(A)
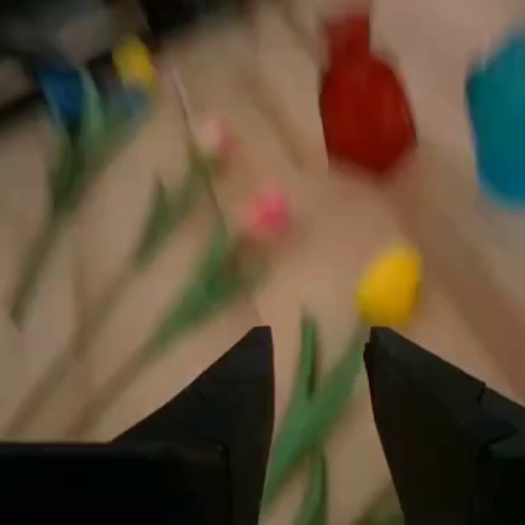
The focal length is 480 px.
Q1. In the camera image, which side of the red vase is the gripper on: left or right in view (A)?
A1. left

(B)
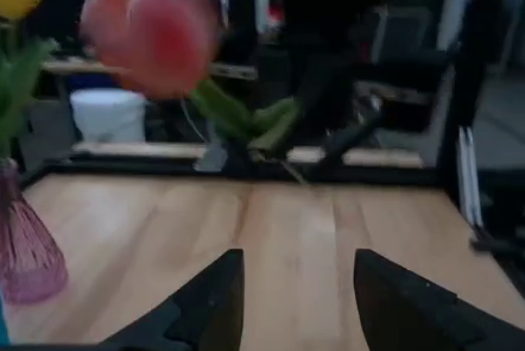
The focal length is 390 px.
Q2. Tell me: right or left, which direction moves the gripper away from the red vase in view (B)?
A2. right

